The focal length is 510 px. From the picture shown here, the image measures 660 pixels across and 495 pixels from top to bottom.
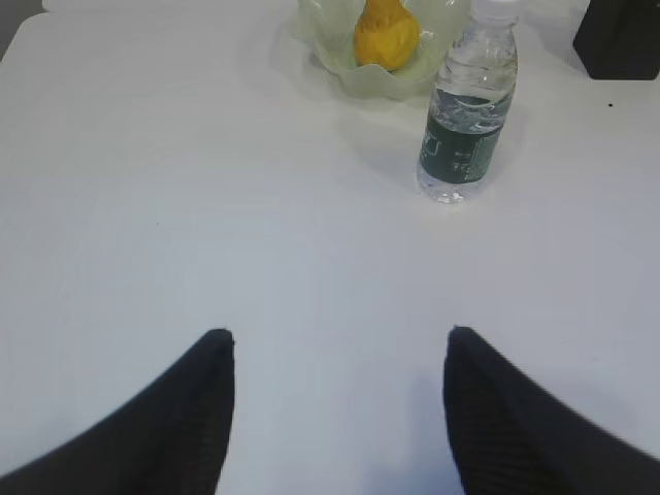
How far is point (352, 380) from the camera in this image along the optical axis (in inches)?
13.38

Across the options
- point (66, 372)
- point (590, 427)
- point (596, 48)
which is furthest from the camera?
point (596, 48)

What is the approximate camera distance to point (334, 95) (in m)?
0.529

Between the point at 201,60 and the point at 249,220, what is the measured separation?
238 mm

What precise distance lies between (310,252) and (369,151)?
0.130m

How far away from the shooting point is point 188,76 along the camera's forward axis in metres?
0.543

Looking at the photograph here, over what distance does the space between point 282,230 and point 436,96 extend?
0.160 metres

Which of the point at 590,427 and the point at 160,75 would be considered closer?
the point at 590,427

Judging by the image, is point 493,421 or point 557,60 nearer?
point 493,421

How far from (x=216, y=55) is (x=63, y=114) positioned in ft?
0.560

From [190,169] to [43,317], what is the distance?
0.553 feet

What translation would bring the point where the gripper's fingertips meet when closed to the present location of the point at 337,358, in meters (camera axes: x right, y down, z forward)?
(0.003, 0.056, 0.228)

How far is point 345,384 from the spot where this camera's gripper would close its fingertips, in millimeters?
228

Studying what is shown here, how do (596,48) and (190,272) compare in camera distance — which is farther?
(596,48)

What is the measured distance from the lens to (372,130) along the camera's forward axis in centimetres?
49.7

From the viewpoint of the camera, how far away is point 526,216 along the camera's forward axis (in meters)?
0.432

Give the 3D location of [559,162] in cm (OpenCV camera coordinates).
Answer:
(21.2, -6.3, 47.3)

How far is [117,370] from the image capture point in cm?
34.1

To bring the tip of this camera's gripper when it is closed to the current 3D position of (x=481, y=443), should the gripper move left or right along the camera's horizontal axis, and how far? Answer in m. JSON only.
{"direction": "right", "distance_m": 0.026}

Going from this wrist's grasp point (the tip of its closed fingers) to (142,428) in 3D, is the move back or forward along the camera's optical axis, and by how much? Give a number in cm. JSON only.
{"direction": "back", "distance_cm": 4.3}

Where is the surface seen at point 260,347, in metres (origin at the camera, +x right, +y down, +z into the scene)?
(-0.049, 0.081, 0.353)

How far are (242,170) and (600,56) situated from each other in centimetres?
39.2

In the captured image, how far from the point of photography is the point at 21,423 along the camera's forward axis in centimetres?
31.9

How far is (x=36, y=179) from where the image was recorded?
1.466ft

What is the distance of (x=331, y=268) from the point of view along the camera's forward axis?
39.5cm

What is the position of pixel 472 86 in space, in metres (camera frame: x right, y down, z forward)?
(0.098, -0.100, 0.352)

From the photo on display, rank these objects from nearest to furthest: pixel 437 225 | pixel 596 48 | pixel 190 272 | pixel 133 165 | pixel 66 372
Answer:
pixel 66 372 < pixel 190 272 < pixel 437 225 < pixel 133 165 < pixel 596 48
